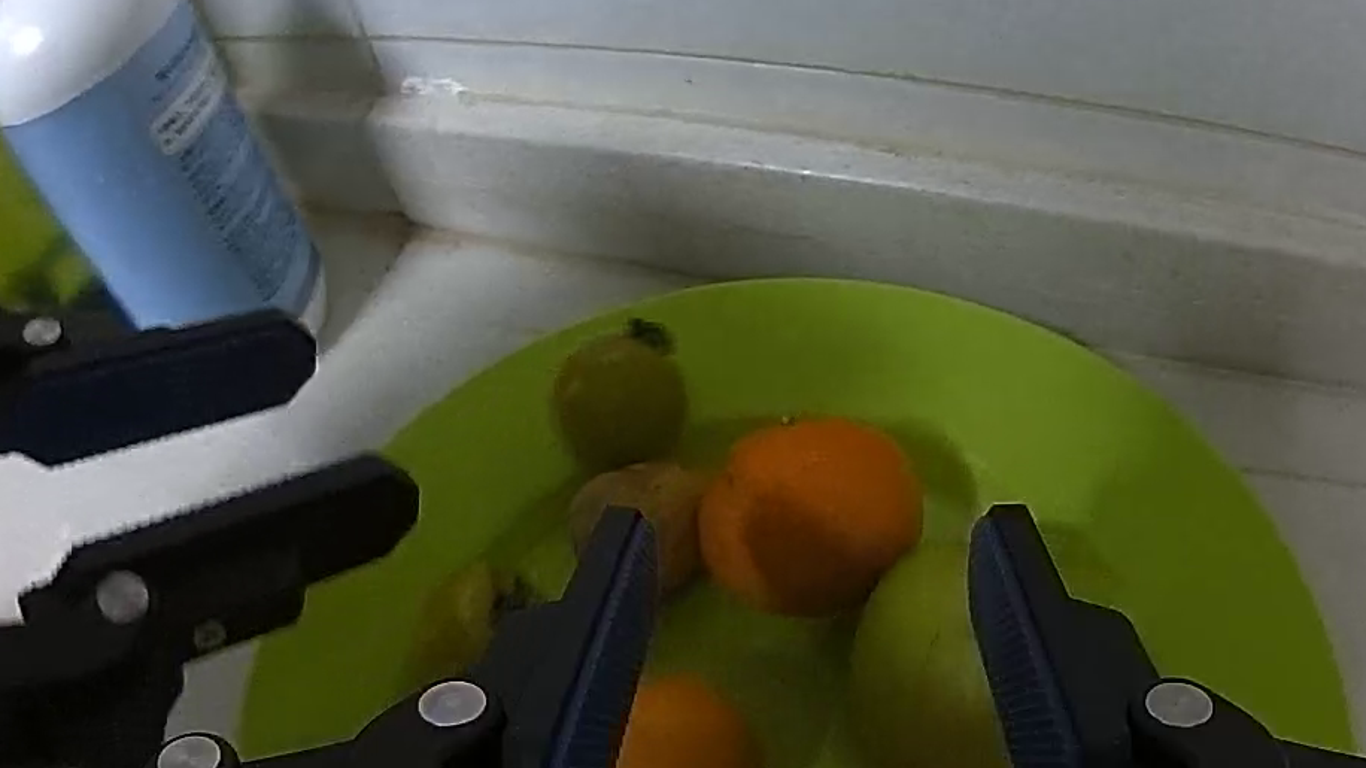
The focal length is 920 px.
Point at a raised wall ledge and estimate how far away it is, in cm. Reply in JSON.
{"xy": [1099, 227], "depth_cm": 19.9}
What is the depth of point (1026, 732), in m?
0.083
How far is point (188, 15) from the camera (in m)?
0.178
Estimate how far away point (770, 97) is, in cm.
21.5
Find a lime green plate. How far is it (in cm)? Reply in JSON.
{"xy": [1189, 451], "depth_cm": 18.0}
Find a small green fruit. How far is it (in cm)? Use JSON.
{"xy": [622, 401], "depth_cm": 18.8}
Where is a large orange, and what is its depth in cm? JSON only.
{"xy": [811, 513], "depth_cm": 15.9}
